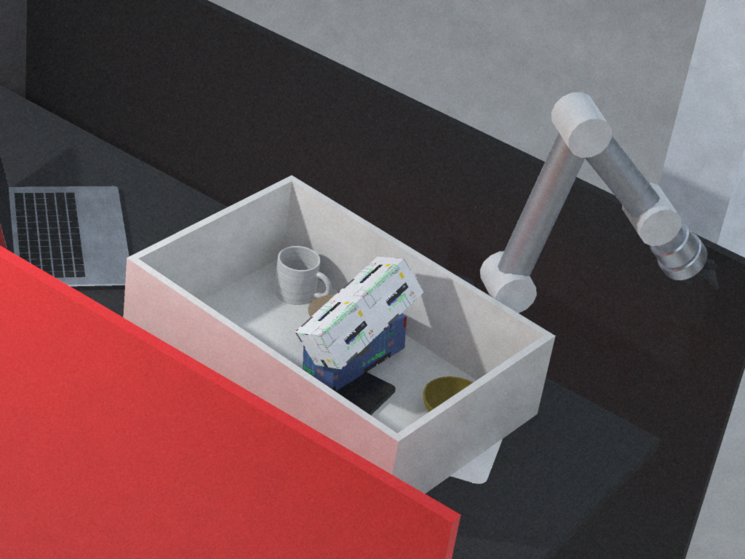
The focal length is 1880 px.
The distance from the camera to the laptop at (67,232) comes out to 3.42 m.
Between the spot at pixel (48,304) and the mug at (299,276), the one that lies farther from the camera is the mug at (299,276).
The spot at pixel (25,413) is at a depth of 2.94 m.
